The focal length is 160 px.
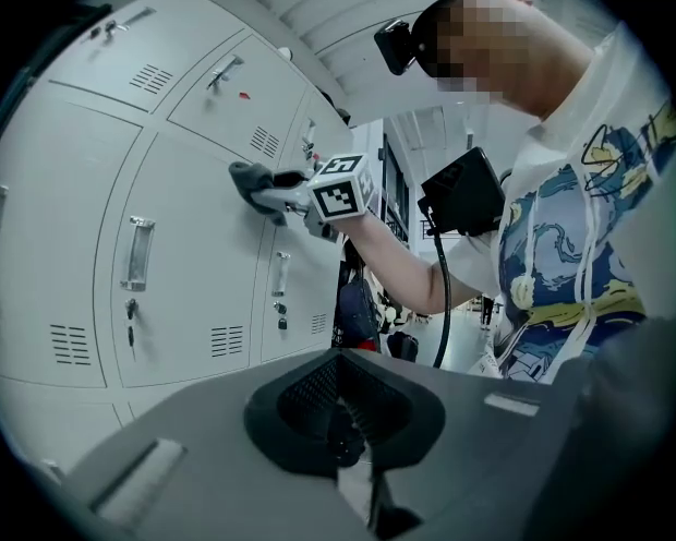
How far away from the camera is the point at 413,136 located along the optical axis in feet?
10.785

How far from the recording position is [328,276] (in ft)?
1.834

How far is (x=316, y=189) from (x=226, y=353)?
354mm

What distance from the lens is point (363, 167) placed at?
0.672 feet

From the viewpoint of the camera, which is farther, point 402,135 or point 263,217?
point 402,135

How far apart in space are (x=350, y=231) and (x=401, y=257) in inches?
4.45

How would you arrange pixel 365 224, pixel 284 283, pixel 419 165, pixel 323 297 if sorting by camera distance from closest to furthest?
pixel 365 224 < pixel 284 283 < pixel 323 297 < pixel 419 165

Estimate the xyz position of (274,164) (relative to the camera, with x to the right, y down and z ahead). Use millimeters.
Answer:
(-156, -259, 346)

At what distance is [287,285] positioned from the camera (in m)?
0.414

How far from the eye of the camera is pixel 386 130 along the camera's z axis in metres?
3.088

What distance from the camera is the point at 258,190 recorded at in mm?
257

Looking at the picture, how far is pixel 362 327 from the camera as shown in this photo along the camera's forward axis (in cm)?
92.9

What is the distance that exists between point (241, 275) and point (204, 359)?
184 mm

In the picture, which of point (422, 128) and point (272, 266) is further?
point (422, 128)

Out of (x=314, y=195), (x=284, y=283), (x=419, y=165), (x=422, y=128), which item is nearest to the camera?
(x=314, y=195)

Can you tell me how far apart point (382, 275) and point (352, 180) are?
0.200 metres

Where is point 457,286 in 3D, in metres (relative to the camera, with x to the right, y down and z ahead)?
(0.235, 0.032, 0.282)

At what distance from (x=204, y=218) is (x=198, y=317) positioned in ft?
0.588

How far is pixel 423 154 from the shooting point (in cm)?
370.5

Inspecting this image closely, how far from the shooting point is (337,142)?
1.794 feet

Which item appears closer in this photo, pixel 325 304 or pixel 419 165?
pixel 325 304

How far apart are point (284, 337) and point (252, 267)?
0.204 metres

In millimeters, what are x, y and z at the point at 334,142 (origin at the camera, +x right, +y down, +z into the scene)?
(-15, -484, 529)
